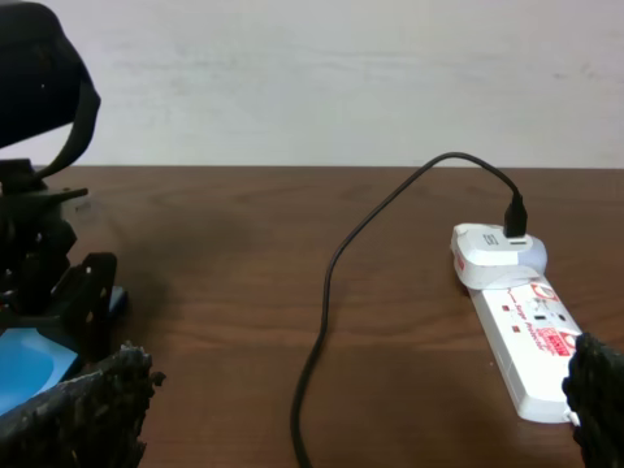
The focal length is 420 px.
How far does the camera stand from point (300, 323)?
0.343 metres

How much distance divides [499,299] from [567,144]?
368 millimetres

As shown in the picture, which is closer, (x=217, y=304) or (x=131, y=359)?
(x=131, y=359)

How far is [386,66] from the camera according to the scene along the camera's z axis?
0.532 metres

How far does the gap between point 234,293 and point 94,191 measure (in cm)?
30.6

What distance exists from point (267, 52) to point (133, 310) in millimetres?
352

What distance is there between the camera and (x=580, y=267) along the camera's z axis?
1.264ft

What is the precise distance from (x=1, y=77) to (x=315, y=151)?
408 millimetres

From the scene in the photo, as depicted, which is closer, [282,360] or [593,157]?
[282,360]

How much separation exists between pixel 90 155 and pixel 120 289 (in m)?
0.340

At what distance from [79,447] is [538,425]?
266 millimetres

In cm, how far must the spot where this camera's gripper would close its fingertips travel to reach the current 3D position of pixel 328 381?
21.0

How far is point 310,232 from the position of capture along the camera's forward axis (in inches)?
18.22

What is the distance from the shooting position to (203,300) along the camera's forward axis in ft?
1.226

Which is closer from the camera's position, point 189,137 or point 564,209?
point 564,209

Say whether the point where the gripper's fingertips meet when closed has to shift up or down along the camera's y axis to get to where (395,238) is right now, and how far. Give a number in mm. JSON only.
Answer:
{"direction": "up", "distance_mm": 30}

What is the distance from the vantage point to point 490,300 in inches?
12.48

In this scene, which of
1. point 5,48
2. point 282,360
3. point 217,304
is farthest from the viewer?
point 217,304

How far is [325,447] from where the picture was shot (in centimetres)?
25.2

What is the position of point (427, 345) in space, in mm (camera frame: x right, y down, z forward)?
(88, 85, 316)

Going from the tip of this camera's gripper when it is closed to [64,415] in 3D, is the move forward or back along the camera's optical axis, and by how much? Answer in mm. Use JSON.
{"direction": "back", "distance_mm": 20}

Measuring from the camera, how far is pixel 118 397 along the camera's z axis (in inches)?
3.52

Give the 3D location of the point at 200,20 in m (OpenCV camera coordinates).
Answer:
(-0.135, -0.263, 0.526)

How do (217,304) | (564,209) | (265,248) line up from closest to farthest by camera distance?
(217,304) → (265,248) → (564,209)

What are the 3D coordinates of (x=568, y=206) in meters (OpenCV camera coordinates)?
(0.313, -0.034, 0.488)

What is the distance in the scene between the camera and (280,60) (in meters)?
0.541

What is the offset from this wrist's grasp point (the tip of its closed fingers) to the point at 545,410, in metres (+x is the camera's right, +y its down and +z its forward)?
(0.137, 0.075, 0.155)
